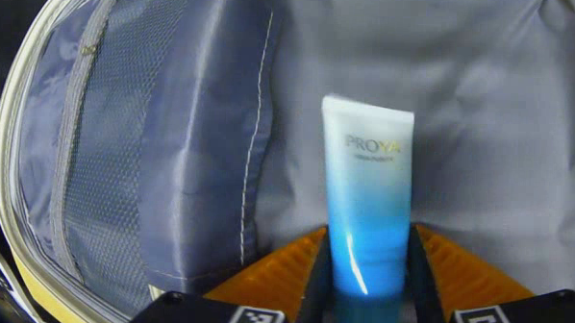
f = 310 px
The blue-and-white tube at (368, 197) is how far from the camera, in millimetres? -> around 117 millimetres
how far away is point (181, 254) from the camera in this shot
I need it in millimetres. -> around 102 millimetres
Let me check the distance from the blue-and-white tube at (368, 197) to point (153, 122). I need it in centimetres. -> around 9.1 centimetres
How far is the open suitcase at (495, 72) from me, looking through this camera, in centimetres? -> around 13.1 centimetres
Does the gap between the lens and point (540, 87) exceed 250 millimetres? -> no
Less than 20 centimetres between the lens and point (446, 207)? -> yes
